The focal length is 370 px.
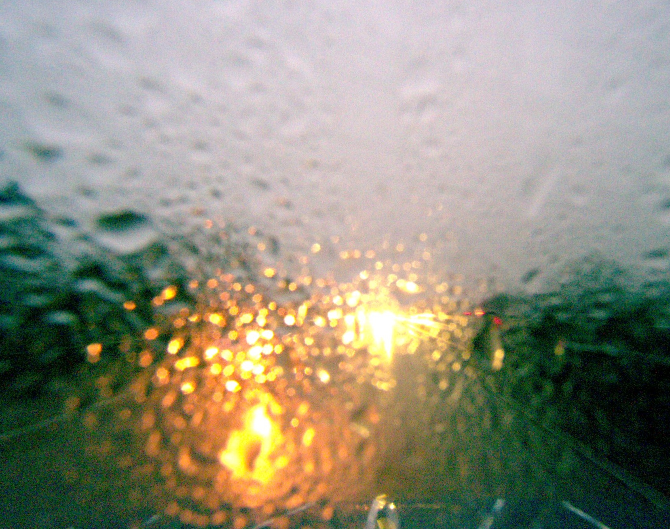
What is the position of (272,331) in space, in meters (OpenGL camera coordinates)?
(-1.50, -1.69, -9.15)

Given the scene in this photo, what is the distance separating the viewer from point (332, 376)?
9.26 meters

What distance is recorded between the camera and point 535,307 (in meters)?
47.4

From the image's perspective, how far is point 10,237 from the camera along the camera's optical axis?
43734 mm

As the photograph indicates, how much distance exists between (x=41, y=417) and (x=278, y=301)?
51.9m

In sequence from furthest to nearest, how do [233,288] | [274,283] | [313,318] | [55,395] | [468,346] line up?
1. [313,318]
2. [274,283]
3. [233,288]
4. [468,346]
5. [55,395]

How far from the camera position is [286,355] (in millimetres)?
10442

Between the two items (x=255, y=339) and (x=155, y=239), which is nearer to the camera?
(x=255, y=339)

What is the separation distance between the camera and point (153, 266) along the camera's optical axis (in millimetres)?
31134

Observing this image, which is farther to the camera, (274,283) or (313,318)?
(313,318)

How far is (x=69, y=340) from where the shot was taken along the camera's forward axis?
47.5ft

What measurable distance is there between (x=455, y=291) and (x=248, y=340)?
21.5 ft

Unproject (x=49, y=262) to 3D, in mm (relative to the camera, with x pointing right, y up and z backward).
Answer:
(-31559, -219, -45696)

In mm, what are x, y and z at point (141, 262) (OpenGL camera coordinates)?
(-11966, -66, -24992)

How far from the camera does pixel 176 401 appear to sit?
7456 mm

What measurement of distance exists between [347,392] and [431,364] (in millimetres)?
4096

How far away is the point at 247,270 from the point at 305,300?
24.3 m

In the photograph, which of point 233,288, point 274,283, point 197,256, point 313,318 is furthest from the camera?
point 313,318

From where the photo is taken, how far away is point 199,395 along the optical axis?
318 inches

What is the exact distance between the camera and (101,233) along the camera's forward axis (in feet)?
107

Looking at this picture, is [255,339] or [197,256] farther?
[197,256]

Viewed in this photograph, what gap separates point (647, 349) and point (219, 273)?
4023 cm

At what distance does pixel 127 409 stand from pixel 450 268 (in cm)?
662
